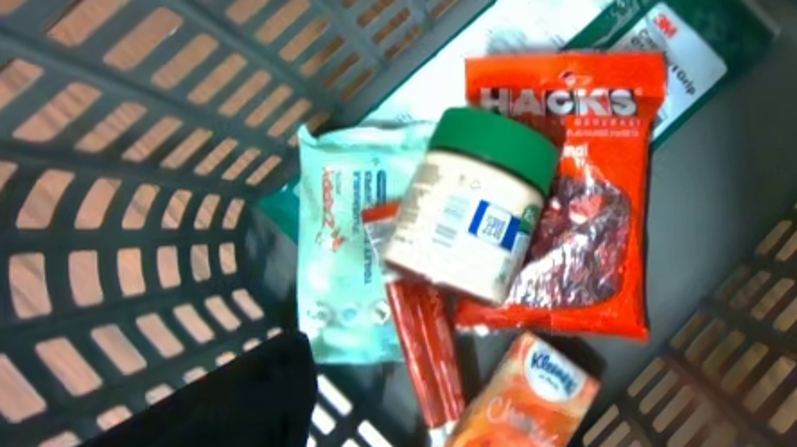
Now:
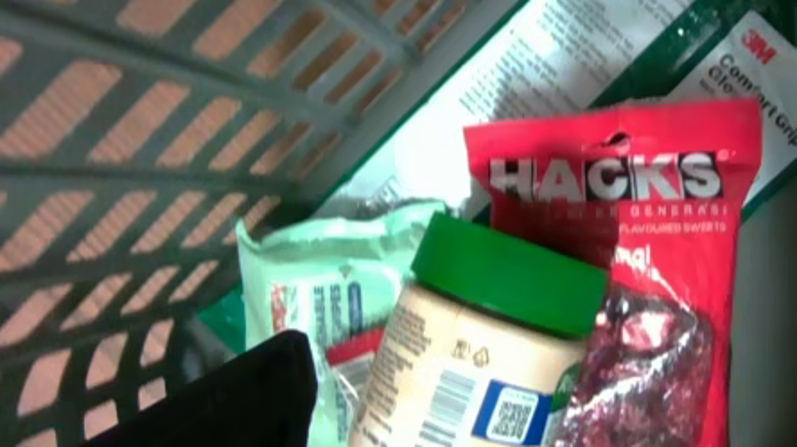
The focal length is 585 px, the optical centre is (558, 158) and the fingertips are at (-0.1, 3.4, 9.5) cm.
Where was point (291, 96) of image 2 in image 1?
[354, 29]
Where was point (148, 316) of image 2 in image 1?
[233, 188]
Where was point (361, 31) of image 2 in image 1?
out of view
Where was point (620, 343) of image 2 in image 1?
[567, 219]
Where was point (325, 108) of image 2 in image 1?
[371, 46]
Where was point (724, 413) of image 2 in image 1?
[639, 270]
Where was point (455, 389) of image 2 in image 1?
[457, 204]
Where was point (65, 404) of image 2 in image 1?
[180, 236]
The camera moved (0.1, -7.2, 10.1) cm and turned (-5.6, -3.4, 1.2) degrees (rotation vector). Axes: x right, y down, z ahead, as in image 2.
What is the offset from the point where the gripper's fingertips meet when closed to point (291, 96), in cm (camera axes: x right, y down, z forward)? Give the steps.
Same point in image 1: (354, 29)
Lens distortion: small
Without the rotation = (354, 29) rotated by (5.6, 3.4, -1.2) degrees = (384, -25)
Parallax in y = -25 − 96 = -121 px
Pixels from centre = -25 − 158 = -183 px
Depth = (focal length × move down − pixels from centre × move ahead) / parallax = (585 × (-7.2) − (-183) × 10.1) / (-121) = (-4212 − (-1848.3)) / (-121) = -2363.7 / (-121) = 19.5 cm
Right of the camera = (x − centre x) × depth / focal length = (291 − 558) × 19.5 / 585 = -8.9 cm
Down from the camera = (y − centre y) × depth / focal length = (96 − 158) × 19.5 / 585 = -2.1 cm
Offset = (right, down, depth) − fingertips = (-8.9, -2.1, 19.5) − (-0.1, 3.4, 9.5) = (-8.8, -5.5, 10.0) cm
If I closed now, would that point be between the fingertips? no
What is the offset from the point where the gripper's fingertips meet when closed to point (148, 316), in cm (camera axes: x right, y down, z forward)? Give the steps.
Same point in image 1: (233, 188)
Lens distortion: small
Without the rotation = (233, 188) rotated by (5.6, 3.4, -1.2) degrees = (277, 137)
Parallax in y = 137 − 316 = -179 px
Pixels from centre = 137 − 158 = -21 px
Depth = (focal length × move down − pixels from centre × move ahead) / parallax = (585 × (-7.2) − (-21) × 10.1) / (-179) = (-4212 − (-212.1)) / (-179) = -3999.9 / (-179) = 22.3 cm
Right of the camera ≈ -15.9 cm
Down from the camera ≈ 6.1 cm
Offset = (right, down, depth) − fingertips = (-15.9, 6.1, 22.3) − (-0.1, 3.4, 9.5) = (-15.8, 2.7, 12.8) cm
If I closed now, would that point be between the fingertips? no
